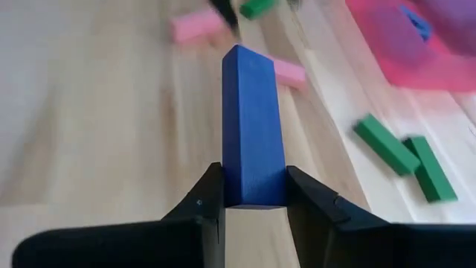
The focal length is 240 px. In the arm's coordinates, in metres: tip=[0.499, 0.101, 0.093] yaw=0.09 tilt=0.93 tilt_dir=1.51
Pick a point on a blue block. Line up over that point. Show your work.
Blue block: at (253, 118)
Going straight down, the gripper lands at: (266, 175)
Gap right in the image ≈ -0.010 m
Gap up in the image ≈ 0.018 m
Image right, in the arm's axes = (cos(yaw), sin(yaw)) = (cos(0.09), sin(0.09)) = (0.996, 0.090)
Image up, in the arm's axes = (-sin(yaw), cos(yaw)) = (-0.090, 0.996)
Move = gap right × image right + gap up × image up = -0.010 × (0.996, 0.090) + 0.018 × (-0.090, 0.996) = (-0.012, 0.017) m
New position = tip + move = (0.499, 0.101) + (-0.012, 0.017) = (0.487, 0.118) m
Distance to move = √((-0.012)² + 0.017²) = 0.021 m
Already lined up (within 0.02 m)? 0.021 ≥ 0.02, so no
